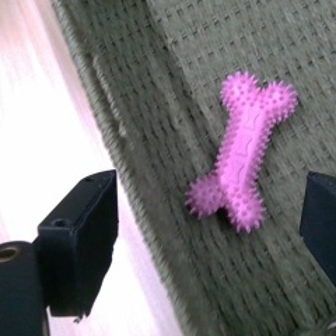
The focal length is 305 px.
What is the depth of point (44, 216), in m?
0.266
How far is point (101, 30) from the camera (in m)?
0.287
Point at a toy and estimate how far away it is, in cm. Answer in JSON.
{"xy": [243, 159], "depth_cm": 22.0}
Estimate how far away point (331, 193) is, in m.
0.086
